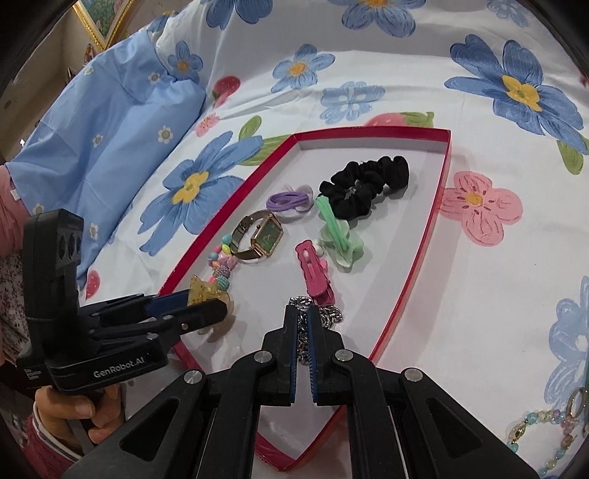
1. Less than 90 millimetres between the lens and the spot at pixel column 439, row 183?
No
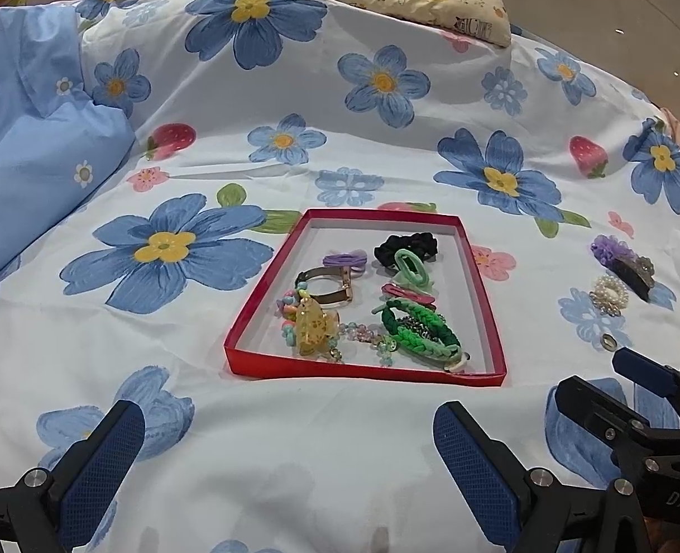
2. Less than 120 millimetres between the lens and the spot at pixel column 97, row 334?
No
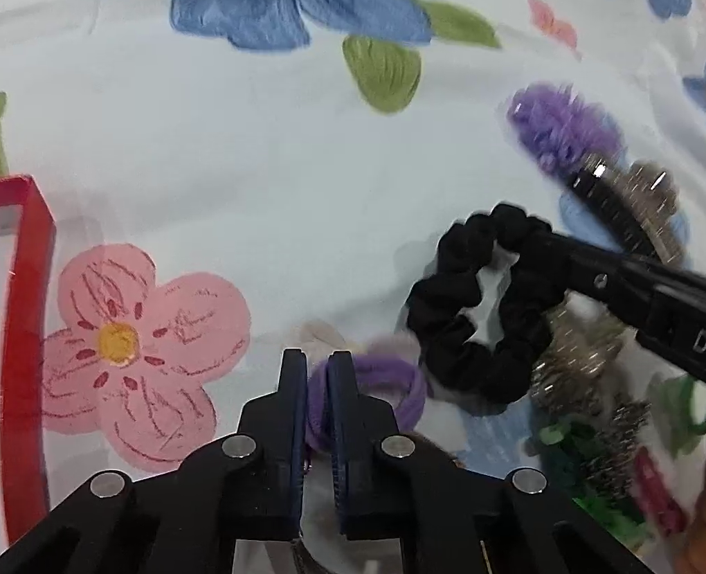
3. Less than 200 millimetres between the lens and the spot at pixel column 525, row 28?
No
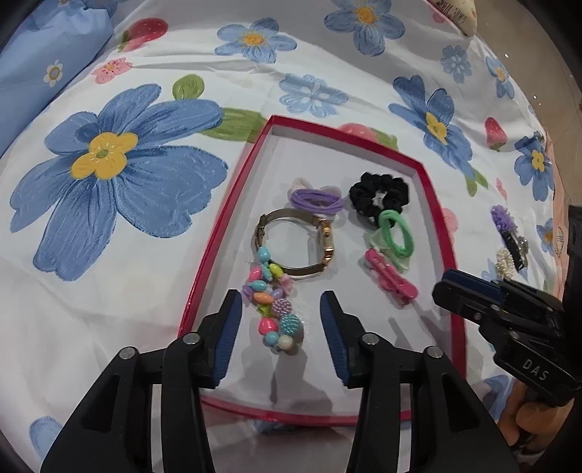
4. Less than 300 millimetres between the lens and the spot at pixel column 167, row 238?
Yes
